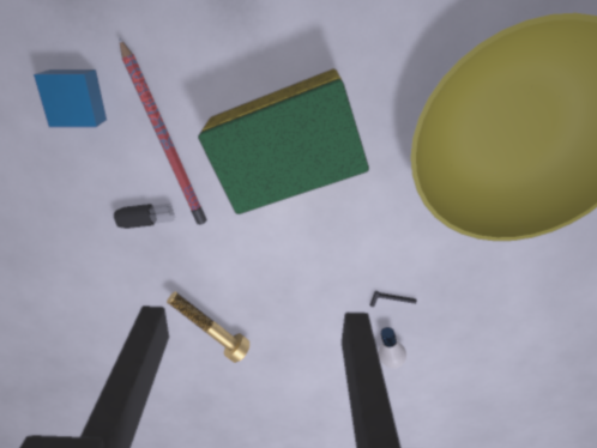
Q: pointing at the block at pixel (71, 97): required horizontal and vertical move
A: Left by 12.0cm and up by 4.9cm
Q: hmm, the bowl at pixel (536, 127)... left of my hand or right?
A: Right
Q: To grab the hex key at pixel (391, 297), do I steer left or right?
A: Right
Q: Is the bolt at pixel (230, 341) positioned to the left or right of the gripper in this frame?
A: Left
Q: How far ahead of the fingertips, along the approach axis, is the hex key at pixel (391, 297)?
A: 14.6cm
